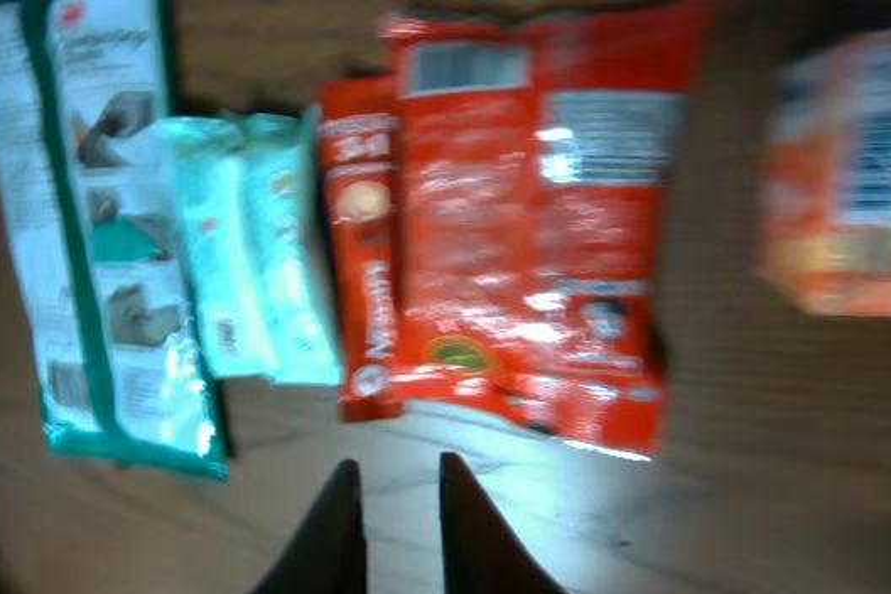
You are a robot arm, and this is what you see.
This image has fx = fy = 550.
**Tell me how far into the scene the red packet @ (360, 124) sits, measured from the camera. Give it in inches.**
8.9in

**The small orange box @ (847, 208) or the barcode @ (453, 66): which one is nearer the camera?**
the small orange box

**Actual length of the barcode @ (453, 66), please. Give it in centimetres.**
4.2cm

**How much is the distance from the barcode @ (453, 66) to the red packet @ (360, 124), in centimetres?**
4.7cm

